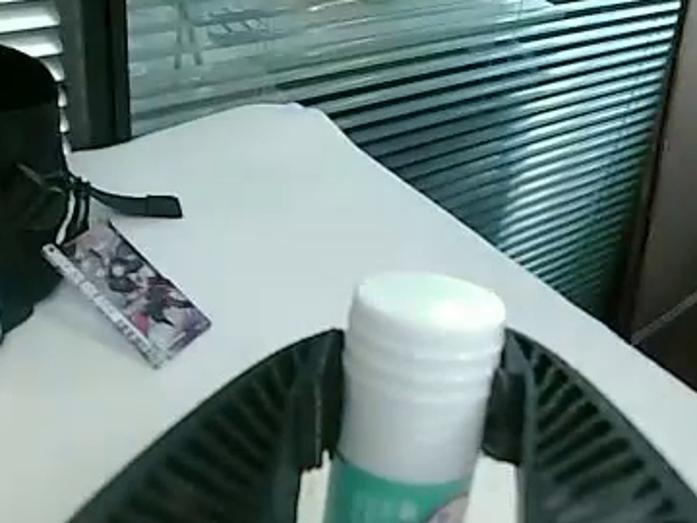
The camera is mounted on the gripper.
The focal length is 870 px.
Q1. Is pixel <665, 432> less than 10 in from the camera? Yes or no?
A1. No.

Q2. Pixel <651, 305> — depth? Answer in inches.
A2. 52.9 in.

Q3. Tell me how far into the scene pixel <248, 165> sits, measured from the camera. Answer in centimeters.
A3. 70.6 cm.

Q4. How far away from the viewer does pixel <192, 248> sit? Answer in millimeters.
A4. 619 mm.

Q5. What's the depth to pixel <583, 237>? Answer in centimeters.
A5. 130.6 cm.

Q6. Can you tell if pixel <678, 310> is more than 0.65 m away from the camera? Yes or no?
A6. Yes.

